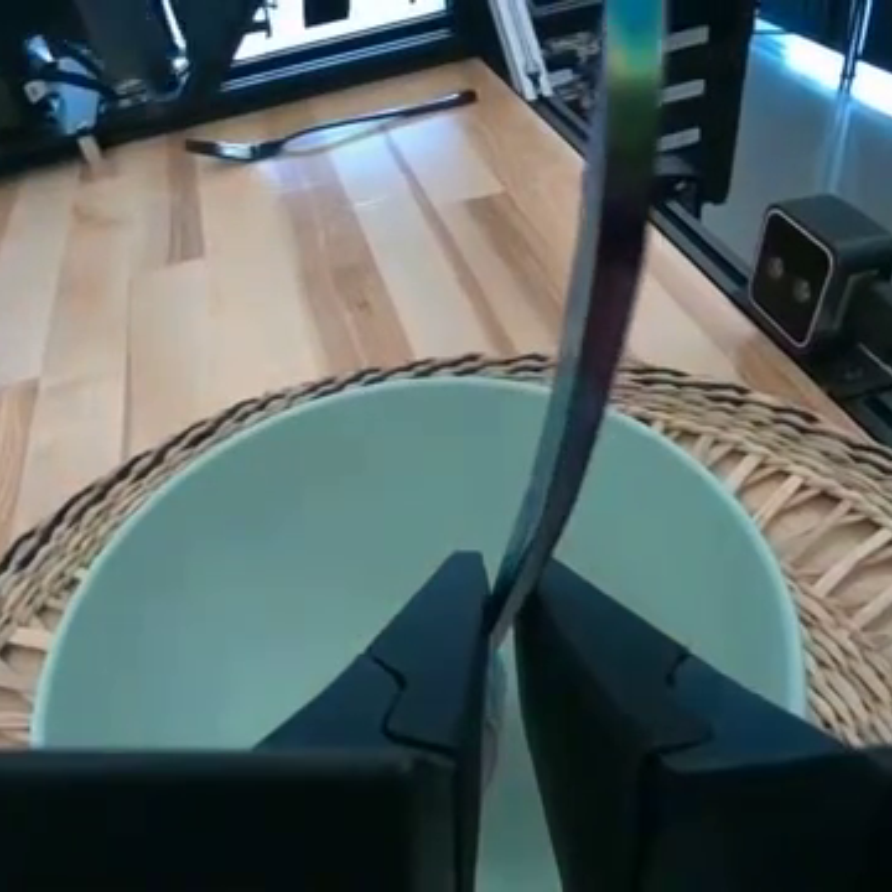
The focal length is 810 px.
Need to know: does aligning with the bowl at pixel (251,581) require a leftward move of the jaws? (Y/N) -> Y
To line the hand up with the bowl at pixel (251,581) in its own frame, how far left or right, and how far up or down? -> 0.061 metres to the left; 0.056 metres down
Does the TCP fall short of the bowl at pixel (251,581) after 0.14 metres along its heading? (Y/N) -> N
